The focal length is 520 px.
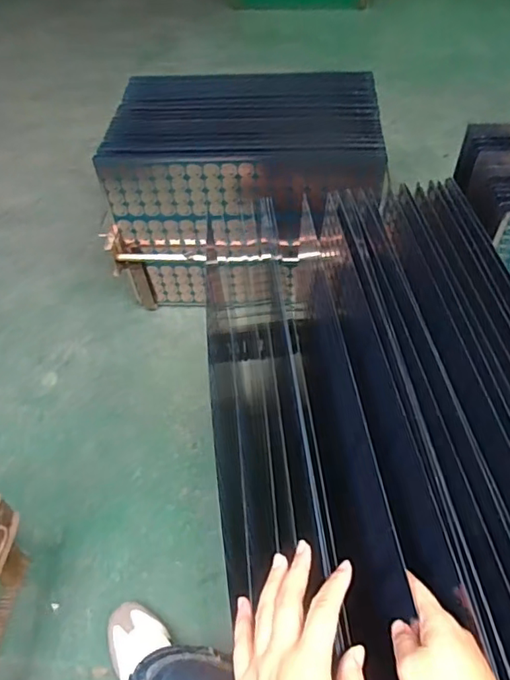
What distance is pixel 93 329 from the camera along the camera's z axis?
1234 mm

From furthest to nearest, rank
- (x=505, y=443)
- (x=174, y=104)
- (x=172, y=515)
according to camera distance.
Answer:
(x=174, y=104) → (x=172, y=515) → (x=505, y=443)

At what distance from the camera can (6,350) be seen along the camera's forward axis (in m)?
1.219

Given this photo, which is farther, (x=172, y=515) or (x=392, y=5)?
(x=392, y=5)

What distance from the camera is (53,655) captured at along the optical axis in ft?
2.685

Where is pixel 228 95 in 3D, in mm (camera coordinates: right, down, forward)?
(-58, -527, 1123)

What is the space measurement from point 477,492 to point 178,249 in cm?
84.8

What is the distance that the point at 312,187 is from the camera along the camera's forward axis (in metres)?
0.998

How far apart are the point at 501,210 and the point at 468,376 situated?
42.5 centimetres

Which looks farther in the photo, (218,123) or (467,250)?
(218,123)

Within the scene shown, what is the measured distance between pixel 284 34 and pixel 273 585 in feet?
7.912

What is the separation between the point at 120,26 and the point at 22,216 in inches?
48.07

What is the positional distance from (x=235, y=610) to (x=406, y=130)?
1649 mm

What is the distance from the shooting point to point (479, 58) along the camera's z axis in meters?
1.969

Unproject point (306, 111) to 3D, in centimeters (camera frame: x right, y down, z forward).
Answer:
(10.7, -47.0, 107.2)

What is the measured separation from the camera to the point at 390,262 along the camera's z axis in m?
0.627

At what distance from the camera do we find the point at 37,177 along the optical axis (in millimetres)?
1662

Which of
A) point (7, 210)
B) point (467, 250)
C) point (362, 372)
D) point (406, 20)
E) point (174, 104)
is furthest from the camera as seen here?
point (406, 20)

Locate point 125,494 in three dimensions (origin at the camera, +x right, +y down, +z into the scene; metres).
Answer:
(-0.248, 0.296, 1.000)

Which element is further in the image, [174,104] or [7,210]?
[7,210]

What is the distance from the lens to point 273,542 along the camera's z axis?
42.8cm

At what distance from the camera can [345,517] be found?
0.531 meters

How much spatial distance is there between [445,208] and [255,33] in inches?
78.21
